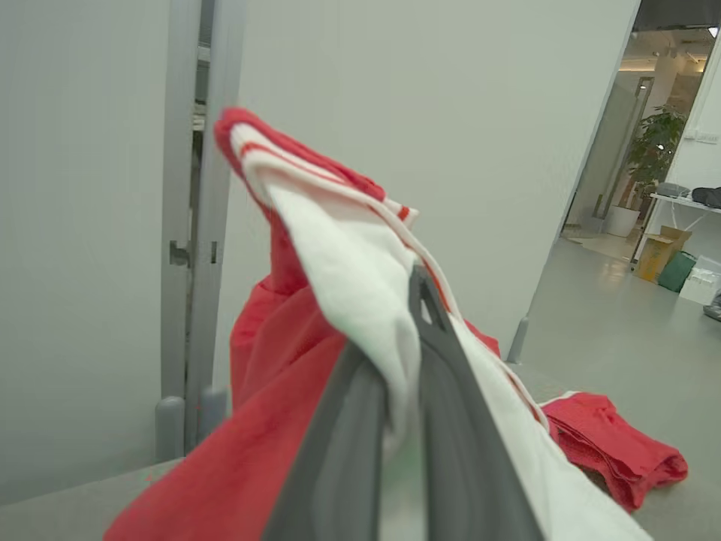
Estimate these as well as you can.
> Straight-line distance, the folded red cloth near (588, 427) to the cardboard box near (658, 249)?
323.6 centimeters
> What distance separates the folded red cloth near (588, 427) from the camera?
43.4 centimeters
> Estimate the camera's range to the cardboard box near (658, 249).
297.8 centimeters
